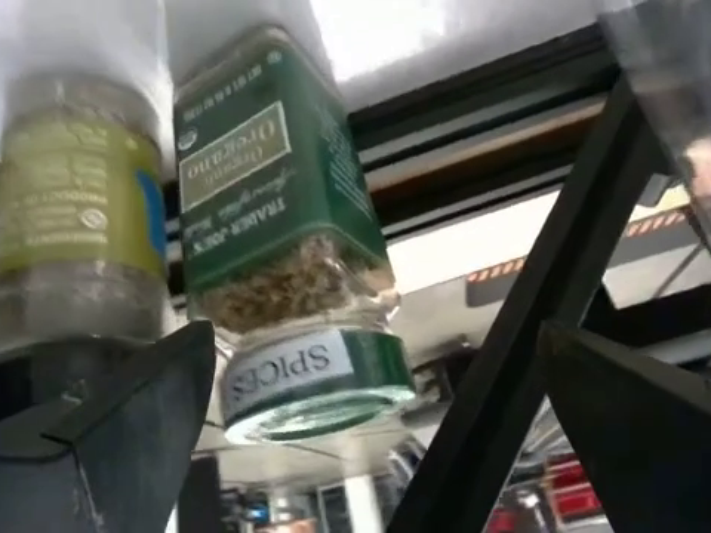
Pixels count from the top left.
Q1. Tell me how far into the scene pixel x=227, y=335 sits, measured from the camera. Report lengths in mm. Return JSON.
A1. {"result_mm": 111}

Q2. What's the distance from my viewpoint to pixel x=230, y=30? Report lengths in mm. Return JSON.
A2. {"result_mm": 138}

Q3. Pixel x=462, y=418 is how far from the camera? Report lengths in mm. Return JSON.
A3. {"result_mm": 131}

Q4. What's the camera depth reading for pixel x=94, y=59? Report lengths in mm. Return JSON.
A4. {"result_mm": 137}

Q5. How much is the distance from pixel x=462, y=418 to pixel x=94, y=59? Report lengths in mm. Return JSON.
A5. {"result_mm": 146}

